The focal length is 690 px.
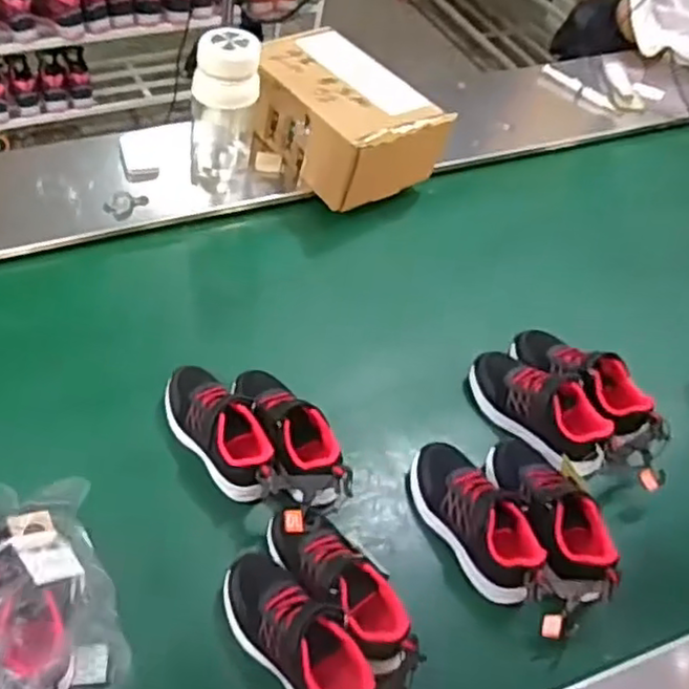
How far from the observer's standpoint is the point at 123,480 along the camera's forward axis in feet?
3.066

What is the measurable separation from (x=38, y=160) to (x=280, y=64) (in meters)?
0.402

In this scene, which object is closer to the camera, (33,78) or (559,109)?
(559,109)

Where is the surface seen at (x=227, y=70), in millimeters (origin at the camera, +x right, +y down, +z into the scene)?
(-172, -384, 988)

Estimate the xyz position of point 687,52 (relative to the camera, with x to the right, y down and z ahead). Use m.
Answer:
(0.617, -0.540, 1.507)

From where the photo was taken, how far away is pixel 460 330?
3.409 feet

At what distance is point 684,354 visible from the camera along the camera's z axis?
107.6 centimetres

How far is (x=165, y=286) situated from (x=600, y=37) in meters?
1.127

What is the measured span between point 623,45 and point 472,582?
3.871ft

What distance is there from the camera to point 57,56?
6.066 ft

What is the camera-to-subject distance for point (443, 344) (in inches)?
40.04

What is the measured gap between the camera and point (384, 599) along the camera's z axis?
2.247ft

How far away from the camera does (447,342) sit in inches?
40.22

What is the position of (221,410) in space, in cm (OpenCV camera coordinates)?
(-14.0, 7.5, 76.2)

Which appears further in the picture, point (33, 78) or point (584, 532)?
point (33, 78)

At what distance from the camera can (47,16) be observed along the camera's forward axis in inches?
67.68

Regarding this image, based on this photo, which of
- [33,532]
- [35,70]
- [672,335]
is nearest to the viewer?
[33,532]

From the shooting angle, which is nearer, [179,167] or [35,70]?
[179,167]

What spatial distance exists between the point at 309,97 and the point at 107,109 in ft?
4.074

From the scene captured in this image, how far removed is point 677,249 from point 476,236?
31.6 cm

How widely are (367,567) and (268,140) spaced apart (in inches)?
28.68

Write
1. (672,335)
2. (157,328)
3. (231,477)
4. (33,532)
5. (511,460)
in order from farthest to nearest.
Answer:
(672,335)
(157,328)
(511,460)
(231,477)
(33,532)

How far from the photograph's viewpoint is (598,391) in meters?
0.916
